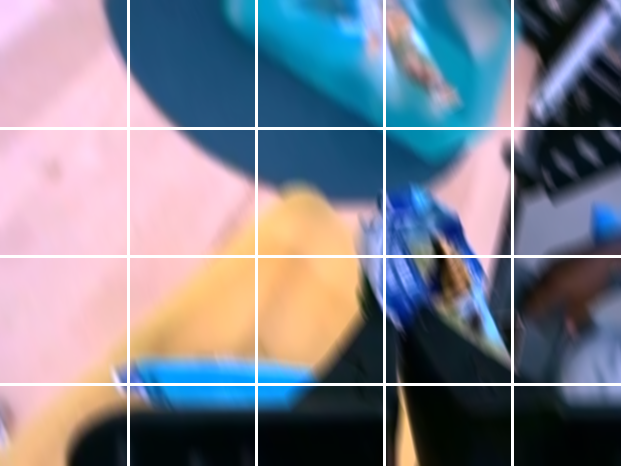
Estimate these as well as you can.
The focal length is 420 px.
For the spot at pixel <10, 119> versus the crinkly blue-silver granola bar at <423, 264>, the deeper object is the spot at pixel <10, 119>.
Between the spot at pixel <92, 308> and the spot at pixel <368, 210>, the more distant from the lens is the spot at pixel <368, 210>.
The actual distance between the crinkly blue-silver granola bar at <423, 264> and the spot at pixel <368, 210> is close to 256 mm.
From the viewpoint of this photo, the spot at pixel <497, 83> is 353 mm away.
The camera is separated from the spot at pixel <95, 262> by 274 mm.
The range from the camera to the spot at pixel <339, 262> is 329 mm.
